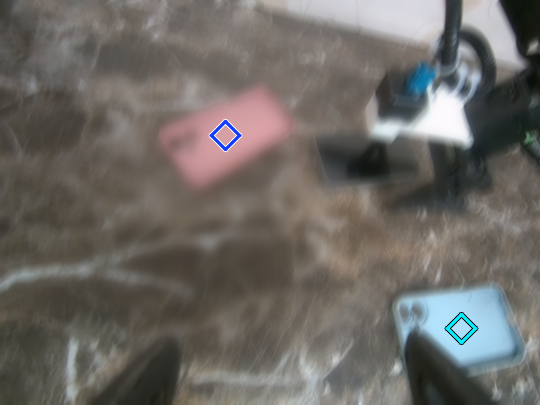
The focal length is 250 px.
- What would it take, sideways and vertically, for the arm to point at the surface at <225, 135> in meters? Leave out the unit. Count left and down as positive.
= (0.074, -0.025)
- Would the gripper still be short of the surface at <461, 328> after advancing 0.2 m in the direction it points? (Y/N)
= N
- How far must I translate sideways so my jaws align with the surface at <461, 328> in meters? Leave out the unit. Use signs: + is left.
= -0.186
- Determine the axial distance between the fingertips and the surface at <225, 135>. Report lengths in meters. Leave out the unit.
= 0.236
